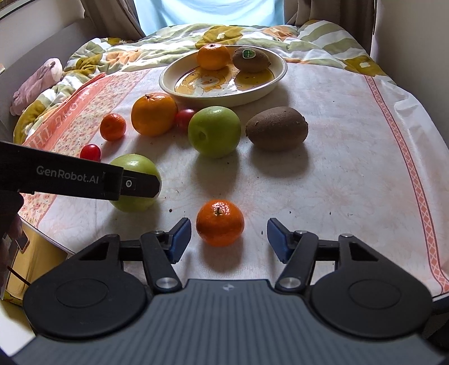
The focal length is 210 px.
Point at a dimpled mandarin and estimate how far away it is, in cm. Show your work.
Pixel: (219, 222)
Edge pixels: (195, 223), (244, 223)
Apparent size = 244 - 195 = 49 px
Actual size ~ 3.2 cm
Depth = focal length * actual size / apparent size = 210 * 3.2 / 49 = 13.7 cm
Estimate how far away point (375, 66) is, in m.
0.620
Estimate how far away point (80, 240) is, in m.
0.174
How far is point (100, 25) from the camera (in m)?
1.148
